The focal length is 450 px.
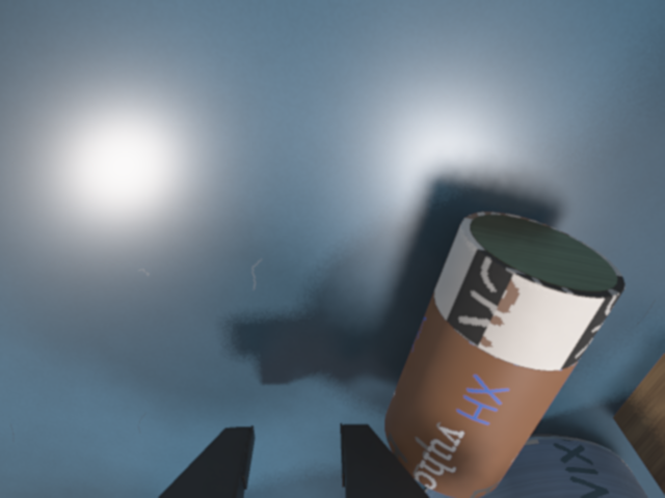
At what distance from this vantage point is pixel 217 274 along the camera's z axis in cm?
11.5

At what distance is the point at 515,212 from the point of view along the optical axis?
0.107 meters

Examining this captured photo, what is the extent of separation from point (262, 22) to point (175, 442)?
12.8 cm

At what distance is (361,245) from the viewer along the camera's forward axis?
111 mm

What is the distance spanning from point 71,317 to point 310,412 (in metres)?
0.073

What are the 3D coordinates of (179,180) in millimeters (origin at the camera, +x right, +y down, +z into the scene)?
(-35, -16, 102)

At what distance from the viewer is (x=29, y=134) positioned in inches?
3.81

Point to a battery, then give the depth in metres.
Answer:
(495, 349), 0.087 metres

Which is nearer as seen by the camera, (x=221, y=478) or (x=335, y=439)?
(x=221, y=478)

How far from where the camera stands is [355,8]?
0.086 meters

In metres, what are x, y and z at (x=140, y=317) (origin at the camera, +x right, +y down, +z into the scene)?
(-0.052, 0.019, 0.121)

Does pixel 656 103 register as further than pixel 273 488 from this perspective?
No

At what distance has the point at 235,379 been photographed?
0.133 metres

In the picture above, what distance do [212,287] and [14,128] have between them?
2.18 inches

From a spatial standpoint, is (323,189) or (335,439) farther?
(335,439)

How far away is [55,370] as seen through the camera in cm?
13.1

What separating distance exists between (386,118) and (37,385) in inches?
4.93

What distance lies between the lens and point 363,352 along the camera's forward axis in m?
0.128
